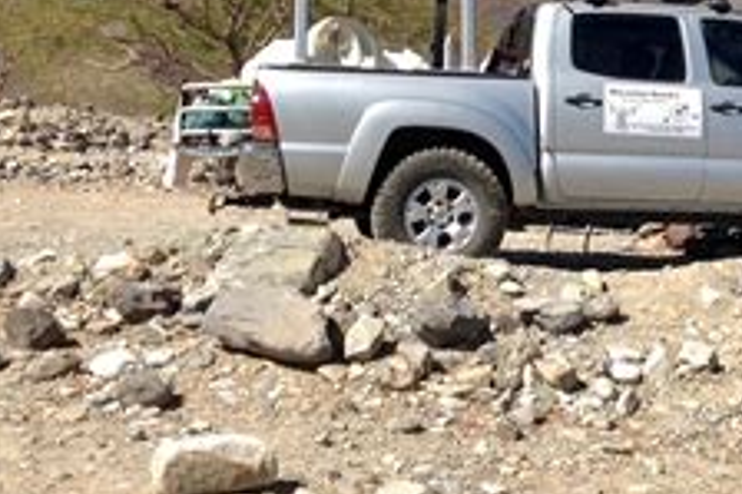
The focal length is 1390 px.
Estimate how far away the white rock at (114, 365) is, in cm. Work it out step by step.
Edge pixels: (92, 376), (132, 350)
Actual span ≈ 21.5 cm
Span in the image = √((132 − 92)² + (376 − 350)²) = 48 px
Depth = focal length × actual span / span in the image = 1390 × 21.5 / 48 = 622.6 cm
